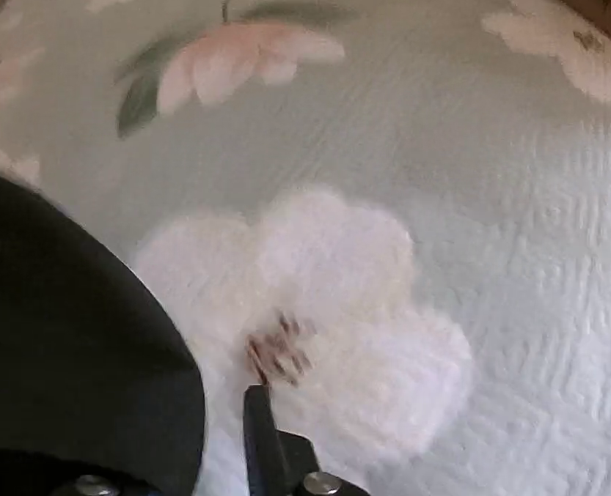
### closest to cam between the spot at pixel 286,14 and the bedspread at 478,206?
the bedspread at 478,206

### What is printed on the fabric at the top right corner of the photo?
It is a pale flower.

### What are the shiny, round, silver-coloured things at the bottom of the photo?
They look like metal screw or bolt heads.

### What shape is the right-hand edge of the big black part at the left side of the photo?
Its edge is a smooth, rounded curve.

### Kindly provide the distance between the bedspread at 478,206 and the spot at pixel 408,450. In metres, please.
0.140 m

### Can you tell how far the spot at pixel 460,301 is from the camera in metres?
0.211 m

